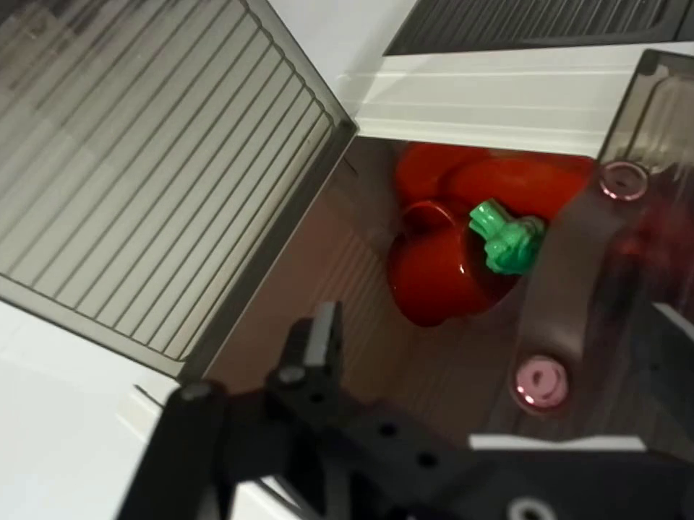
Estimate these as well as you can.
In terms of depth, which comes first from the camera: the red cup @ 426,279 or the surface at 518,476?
the surface at 518,476
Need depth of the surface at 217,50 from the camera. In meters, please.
0.293 meters
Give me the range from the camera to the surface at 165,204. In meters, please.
0.292 meters
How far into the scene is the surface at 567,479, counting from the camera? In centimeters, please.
8.5 centimeters
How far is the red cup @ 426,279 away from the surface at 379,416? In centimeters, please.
35.5 centimeters
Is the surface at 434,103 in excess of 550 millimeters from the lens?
nope
